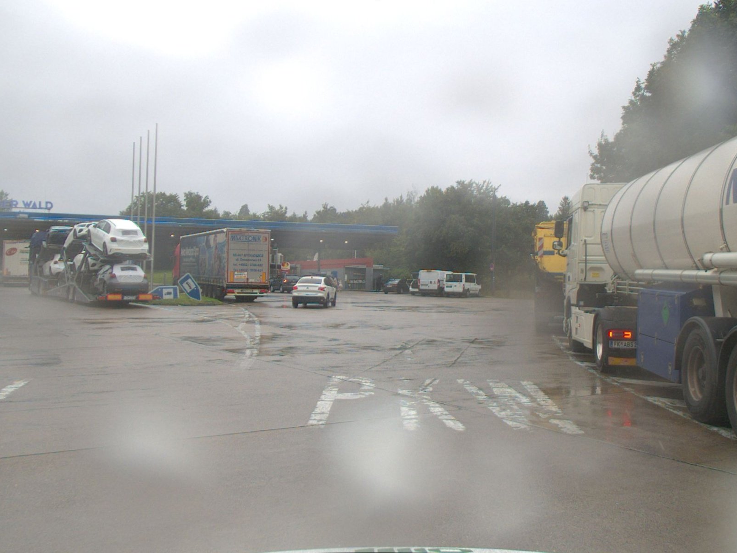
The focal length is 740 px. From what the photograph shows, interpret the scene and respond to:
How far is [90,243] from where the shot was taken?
105 ft

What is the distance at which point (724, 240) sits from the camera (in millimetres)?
8305

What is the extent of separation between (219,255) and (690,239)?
3465 cm

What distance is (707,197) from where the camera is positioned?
8714 mm

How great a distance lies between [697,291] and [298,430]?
5235 mm

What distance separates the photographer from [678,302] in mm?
9373

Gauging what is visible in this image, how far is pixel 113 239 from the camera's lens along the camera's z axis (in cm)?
3155

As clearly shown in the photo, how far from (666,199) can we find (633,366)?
3.12 m

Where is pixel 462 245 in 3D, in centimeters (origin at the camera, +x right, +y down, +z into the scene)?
(885, -273, 7007)

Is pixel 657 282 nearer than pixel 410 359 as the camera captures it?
Yes

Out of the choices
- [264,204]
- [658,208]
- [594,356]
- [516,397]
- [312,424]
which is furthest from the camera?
[264,204]

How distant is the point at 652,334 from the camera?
10600 mm

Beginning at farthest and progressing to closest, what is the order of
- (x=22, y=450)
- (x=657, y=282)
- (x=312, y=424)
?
(x=657, y=282) → (x=312, y=424) → (x=22, y=450)

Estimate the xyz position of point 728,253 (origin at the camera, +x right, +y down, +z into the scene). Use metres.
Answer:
(3.83, -0.23, 7.86)

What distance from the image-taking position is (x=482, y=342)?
17.6 metres

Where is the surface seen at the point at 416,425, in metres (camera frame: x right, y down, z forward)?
(0.49, 1.46, 7.66)

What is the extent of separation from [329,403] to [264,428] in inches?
59.1

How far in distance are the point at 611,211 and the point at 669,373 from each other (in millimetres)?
4386

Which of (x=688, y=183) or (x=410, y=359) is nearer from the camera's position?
(x=688, y=183)

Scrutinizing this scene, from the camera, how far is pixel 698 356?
8563mm

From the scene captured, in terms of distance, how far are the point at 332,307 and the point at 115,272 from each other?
10224mm

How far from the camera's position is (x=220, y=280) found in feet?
137

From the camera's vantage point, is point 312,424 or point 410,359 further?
point 410,359
